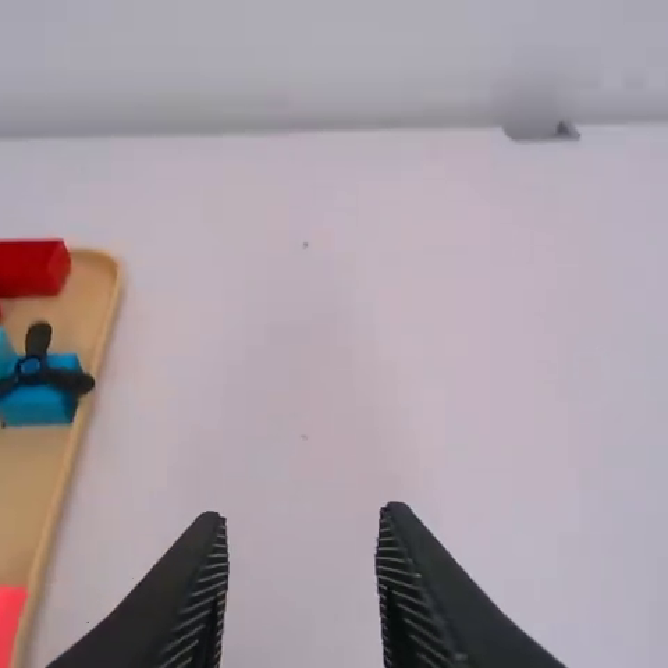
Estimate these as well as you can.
Horizontal alignment with the block at (x=18, y=267) requires moving which way, left or right? Tell me briefly.
Confirmed: left.
Along the approach direction, how far is the block at (x=18, y=267) past the fingertips, in millimeters? A rough figure will do. Answer in a sentence.
That'd be 239mm.
